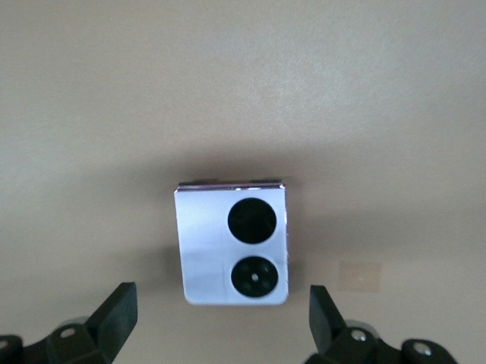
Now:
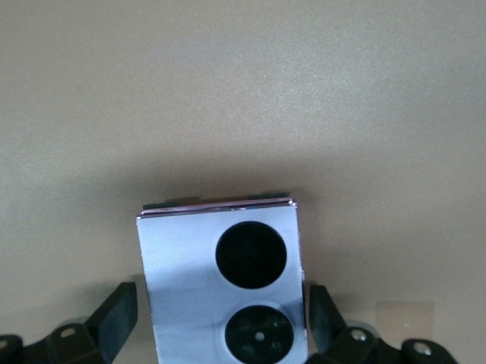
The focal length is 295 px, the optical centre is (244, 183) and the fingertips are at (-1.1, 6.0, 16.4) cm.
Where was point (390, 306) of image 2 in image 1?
[350, 265]
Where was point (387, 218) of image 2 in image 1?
[353, 201]
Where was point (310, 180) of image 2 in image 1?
[297, 170]
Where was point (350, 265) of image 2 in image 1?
[323, 233]
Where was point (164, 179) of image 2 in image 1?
[193, 165]
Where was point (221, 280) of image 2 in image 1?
[231, 237]
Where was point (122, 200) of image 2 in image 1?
[161, 182]
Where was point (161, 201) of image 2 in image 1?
[191, 180]
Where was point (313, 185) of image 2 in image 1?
[299, 174]
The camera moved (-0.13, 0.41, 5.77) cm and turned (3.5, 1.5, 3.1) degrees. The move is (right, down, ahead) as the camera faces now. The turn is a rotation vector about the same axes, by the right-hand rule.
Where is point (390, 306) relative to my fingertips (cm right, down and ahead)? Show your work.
Match in image 1: (350, 265)
Lens distortion: small
Without the rotation = (350, 265) rotated by (-3.5, -1.5, -3.1) degrees = (348, 278)
Shift in x = 348 - 390 = -42 px
Pixels from centre = 348 - 244 = 104 px
Depth = (focal length * move right - pixels from centre * move ahead) / shift = (295 * (-0.13) - 104 * 5.77) / (-42) = (-38.35 - 600.08) / (-42) = -638.43 / (-42) = 15.2 cm
Right of the camera ≈ 7.6 cm
Down from the camera ≈ 6.5 cm
From the fingertips = (right, down, depth) - fingertips = (7.6, 6.5, 15.2) - (-1.1, 6.0, 16.4) = (8.7, 0.5, -1.2) cm
Is that point where the fingertips would close? no
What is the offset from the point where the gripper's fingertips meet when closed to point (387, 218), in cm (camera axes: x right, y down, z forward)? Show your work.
Match in image 1: (353, 201)
Lens distortion: small
Without the rotation = (353, 201) rotated by (-3.5, -1.5, -3.1) degrees = (346, 213)
Shift in x = 346 - 387 = -41 px
Pixels from centre = 346 - 244 = 102 px
Depth = (focal length * move right - pixels from centre * move ahead) / shift = (295 * (-0.13) - 102 * 5.77) / (-41) = (-38.35 - 588.54) / (-41) = -626.89 / (-41) = 15.3 cm
Right of the camera = (x - centre x) * depth / focal length = (387 - 244) * 15.3 / 295 = 7.4 cm
Down from the camera = (y - centre y) * depth / focal length = (218 - 183) * 15.3 / 295 = 1.8 cm
From the fingertips = (right, down, depth) - fingertips = (7.4, 1.8, 15.3) - (-1.1, 6.0, 16.4) = (8.5, -4.2, -1.1) cm
Is that point where the fingertips would close? no
